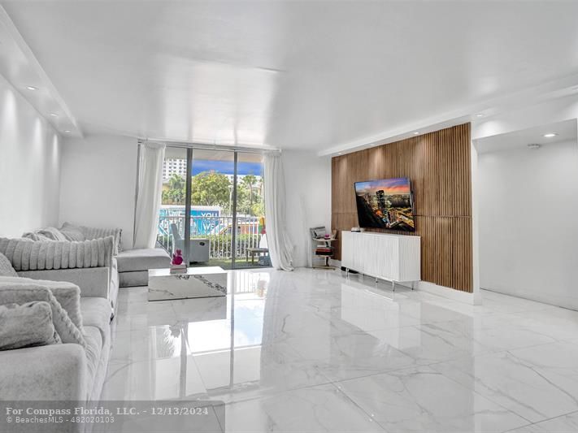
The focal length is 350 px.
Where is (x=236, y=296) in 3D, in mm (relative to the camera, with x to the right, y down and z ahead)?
(-777, 1187, 5248)

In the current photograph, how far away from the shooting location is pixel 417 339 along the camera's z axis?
3.51m

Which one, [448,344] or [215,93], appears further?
[215,93]

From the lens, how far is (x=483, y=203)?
240 inches

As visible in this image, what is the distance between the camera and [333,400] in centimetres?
228

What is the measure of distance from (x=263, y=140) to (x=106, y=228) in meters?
3.47

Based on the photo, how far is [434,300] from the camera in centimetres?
518

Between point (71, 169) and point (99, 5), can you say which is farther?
point (71, 169)

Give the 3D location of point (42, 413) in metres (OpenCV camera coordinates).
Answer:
(-0.90, 0.72, 1.29)

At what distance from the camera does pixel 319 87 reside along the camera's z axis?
4069 mm

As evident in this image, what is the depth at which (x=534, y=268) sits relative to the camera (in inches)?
209

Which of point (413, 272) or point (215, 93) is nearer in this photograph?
point (215, 93)

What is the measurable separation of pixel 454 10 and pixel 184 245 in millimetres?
6340

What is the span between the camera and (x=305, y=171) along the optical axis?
8.39m

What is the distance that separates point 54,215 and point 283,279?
422cm

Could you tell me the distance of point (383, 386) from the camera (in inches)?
98.0

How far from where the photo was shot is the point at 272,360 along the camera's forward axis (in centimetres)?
292

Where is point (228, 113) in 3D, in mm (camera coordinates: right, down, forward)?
(-890, -1505, 5129)

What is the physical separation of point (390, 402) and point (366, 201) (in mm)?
5000

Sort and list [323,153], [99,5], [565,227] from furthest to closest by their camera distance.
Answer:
[323,153]
[565,227]
[99,5]

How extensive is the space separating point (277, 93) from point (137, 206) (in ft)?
13.6

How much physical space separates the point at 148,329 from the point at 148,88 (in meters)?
2.76

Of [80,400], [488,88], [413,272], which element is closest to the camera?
[80,400]
